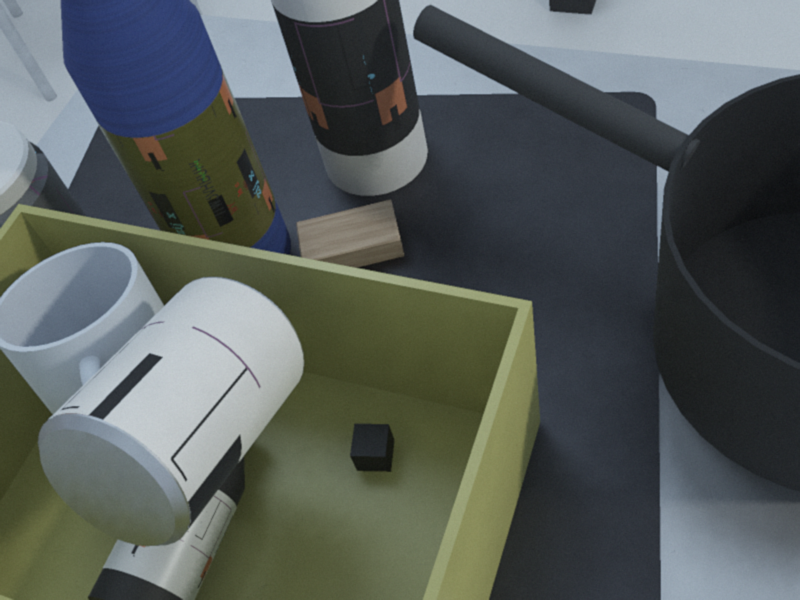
From this vantage point, how far off is the can at pixel (172,412)?
(a) 683mm (b) 366mm
(b)
i need the depth for the cube at pixel (372,447)
(a) 329mm (b) 498mm (c) 1139mm (d) 753mm
(b)
In this picture, how far from the camera is the block at pixel (352,236)?
(a) 595mm (b) 870mm
(a)
Along the viewing direction, how far away is the surface at (156,401)?
(a) 366mm (b) 223mm
(a)
Say the depth of the surface at (513,521).
(a) 485mm (b) 730mm
(a)
Taking 300mm as the threshold, is the surface at (15,377) beyond it from the camera?
(a) No (b) Yes
(b)
what is distance of the surface at (469,221) to the camera
(a) 1310mm (b) 611mm (c) 2809mm
(b)
